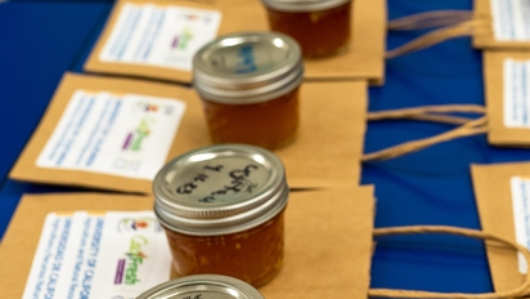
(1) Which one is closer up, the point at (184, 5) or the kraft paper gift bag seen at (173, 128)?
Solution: Closer: the kraft paper gift bag seen at (173, 128)
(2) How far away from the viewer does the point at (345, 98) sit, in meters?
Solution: It's roughly 1.061 m from the lens.
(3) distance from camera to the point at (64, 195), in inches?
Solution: Roughly 37.7 in from the viewpoint.
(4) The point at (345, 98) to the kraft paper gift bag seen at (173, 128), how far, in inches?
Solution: Looks like 4.3 in.
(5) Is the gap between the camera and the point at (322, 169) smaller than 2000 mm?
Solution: Yes
